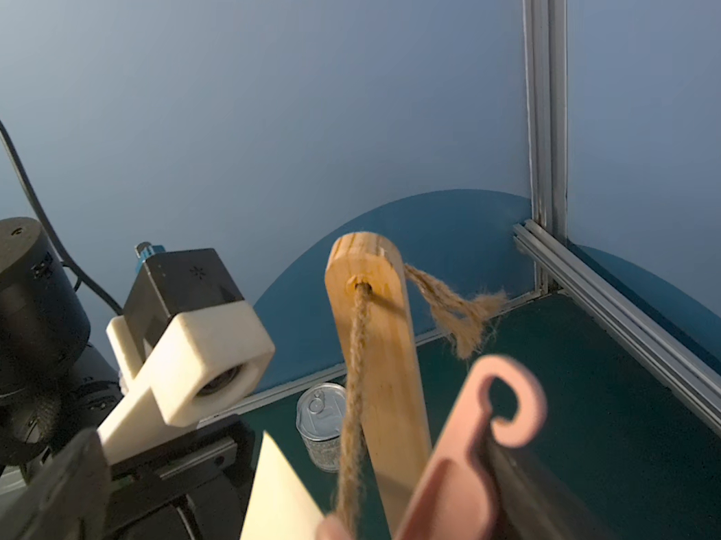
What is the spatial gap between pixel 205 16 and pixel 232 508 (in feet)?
1.465

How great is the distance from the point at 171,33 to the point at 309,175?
22.8 cm

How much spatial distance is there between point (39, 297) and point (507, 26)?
1.871 feet

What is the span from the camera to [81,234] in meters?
0.527

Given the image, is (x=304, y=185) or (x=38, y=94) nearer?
(x=38, y=94)

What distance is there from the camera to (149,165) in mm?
509

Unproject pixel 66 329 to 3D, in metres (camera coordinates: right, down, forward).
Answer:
(-0.131, 0.025, 0.191)

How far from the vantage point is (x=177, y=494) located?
6.58 inches

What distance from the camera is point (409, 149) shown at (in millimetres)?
606

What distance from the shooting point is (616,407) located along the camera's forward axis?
0.629 m

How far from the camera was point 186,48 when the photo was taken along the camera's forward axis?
456 millimetres

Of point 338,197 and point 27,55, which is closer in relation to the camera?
point 27,55

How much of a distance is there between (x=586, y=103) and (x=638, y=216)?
0.436 ft

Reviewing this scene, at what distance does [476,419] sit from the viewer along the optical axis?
0.091 meters

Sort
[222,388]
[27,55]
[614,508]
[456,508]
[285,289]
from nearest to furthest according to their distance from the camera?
[456,508]
[222,388]
[27,55]
[614,508]
[285,289]

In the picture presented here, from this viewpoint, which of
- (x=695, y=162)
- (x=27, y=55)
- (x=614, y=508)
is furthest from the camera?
(x=614, y=508)

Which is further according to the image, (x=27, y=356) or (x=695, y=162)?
(x=695, y=162)

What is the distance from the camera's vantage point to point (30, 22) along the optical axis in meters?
0.394

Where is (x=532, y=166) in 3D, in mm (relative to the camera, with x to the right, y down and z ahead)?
(229, -138, 674)

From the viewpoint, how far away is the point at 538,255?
2.323ft

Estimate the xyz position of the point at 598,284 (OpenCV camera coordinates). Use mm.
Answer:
(288, 9, 648)

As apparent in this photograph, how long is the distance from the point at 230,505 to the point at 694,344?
0.576m

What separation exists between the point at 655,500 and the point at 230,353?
0.556m
